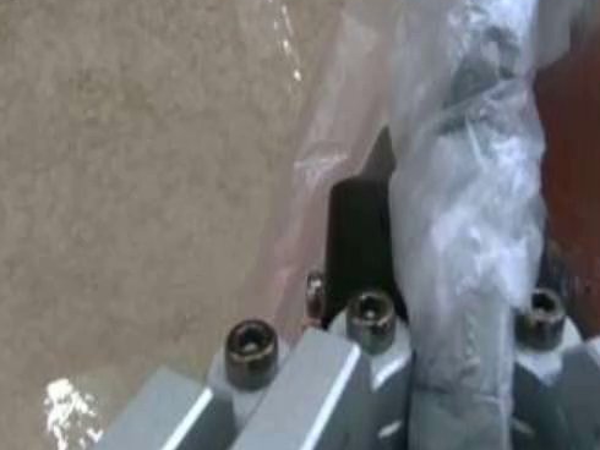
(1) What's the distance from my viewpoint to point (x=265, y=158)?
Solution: 47 cm
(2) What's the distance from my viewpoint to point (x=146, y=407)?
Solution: 8 cm
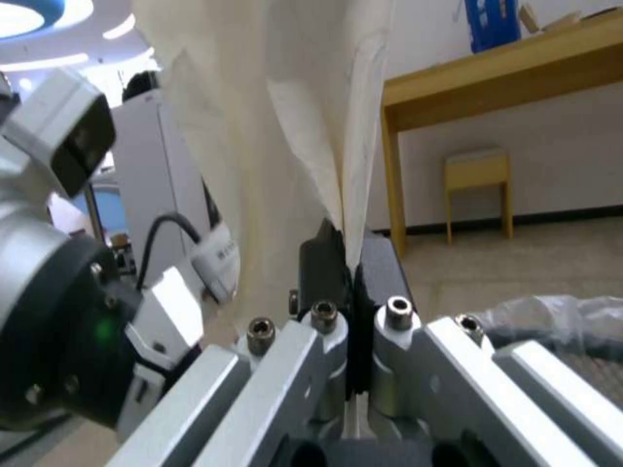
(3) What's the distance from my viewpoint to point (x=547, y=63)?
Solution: 147 cm
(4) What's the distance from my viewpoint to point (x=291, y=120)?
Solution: 12 cm
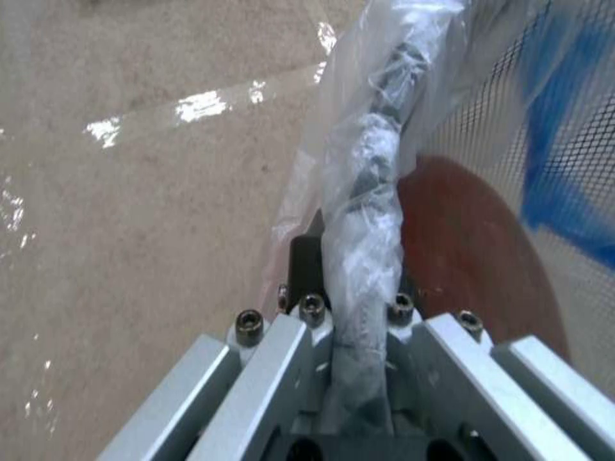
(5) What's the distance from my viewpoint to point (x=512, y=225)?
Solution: 20 cm
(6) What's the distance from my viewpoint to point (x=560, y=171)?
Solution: 18 cm
